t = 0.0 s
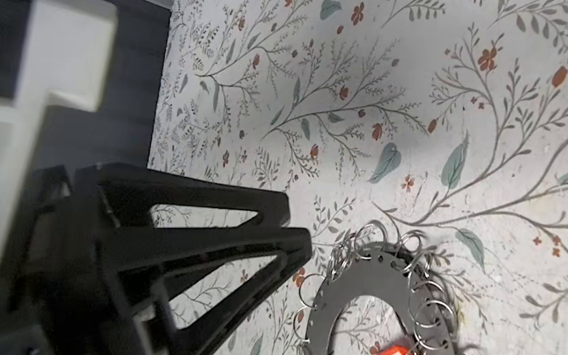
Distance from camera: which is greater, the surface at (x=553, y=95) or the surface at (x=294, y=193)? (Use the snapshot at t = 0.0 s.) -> surface at (x=294, y=193)
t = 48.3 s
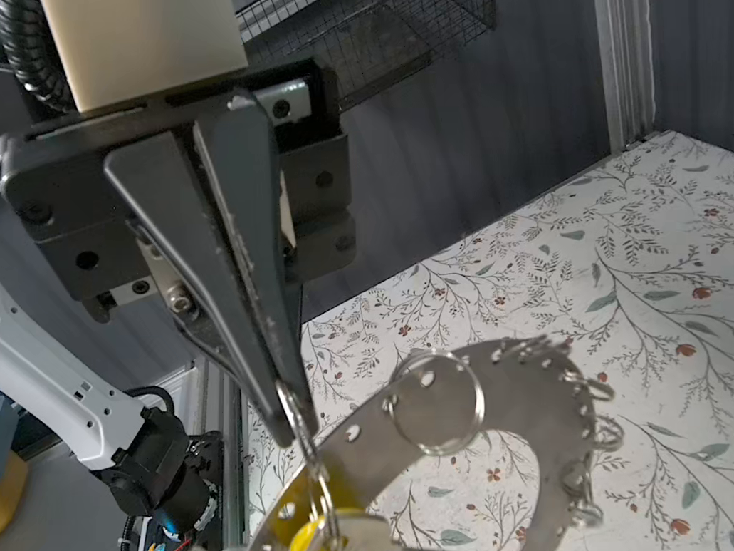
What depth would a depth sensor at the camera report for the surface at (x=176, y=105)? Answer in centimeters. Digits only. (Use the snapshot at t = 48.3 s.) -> 14
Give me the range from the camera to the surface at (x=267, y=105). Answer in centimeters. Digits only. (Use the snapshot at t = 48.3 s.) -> 16
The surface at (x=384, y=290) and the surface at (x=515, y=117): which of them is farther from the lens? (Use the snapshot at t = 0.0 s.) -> surface at (x=384, y=290)
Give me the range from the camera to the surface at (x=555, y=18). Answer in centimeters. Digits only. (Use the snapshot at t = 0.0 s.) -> 21
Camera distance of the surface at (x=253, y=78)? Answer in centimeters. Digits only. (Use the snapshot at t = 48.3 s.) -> 15
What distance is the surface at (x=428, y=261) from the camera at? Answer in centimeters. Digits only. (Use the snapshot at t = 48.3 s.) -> 74
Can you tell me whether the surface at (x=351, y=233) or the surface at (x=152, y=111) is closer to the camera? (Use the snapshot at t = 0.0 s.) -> surface at (x=351, y=233)
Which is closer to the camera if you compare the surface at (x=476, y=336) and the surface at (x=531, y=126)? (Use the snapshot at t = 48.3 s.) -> surface at (x=476, y=336)
